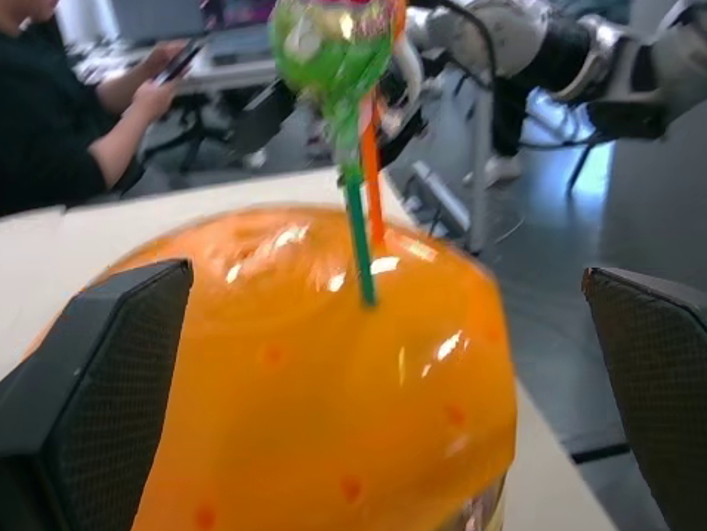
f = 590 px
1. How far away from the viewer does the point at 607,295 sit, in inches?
3.9 inches.
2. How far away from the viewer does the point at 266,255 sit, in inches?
6.6 inches.
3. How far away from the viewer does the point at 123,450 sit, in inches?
2.8 inches.
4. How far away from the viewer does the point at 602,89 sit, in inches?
16.9 inches.
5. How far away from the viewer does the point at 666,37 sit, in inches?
15.4 inches.
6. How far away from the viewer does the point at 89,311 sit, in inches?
2.9 inches.
